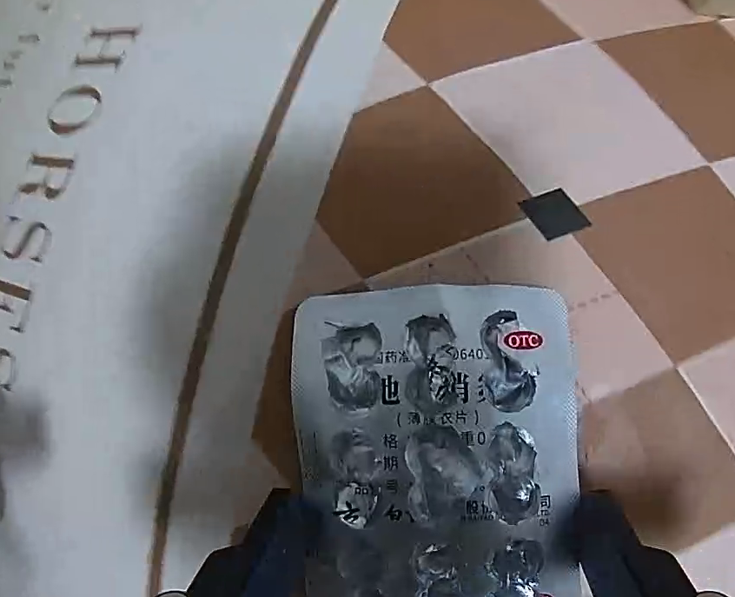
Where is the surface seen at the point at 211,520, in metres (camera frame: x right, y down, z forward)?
(-0.047, 0.063, 0.142)

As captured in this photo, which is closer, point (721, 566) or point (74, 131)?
point (721, 566)

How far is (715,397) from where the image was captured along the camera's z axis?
119 mm

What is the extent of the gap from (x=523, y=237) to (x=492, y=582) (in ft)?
0.285

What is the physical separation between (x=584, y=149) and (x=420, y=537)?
0.112 meters

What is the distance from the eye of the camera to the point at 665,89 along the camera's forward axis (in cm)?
13.8

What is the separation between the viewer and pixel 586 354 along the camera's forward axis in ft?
0.421

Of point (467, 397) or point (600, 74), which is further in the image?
point (600, 74)

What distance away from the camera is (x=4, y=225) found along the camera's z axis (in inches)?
7.05

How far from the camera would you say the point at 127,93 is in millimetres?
178

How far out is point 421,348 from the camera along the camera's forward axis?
0.116 metres

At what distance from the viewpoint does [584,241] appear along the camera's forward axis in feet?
0.441

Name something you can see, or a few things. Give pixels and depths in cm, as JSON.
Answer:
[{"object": "silver blister", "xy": [438, 493], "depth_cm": 10.5}]

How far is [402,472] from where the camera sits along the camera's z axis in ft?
0.357

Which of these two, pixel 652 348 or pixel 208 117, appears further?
pixel 208 117

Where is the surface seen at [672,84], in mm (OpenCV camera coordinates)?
(91, -70, 138)

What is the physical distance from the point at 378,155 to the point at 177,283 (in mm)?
71

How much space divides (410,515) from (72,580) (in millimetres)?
134
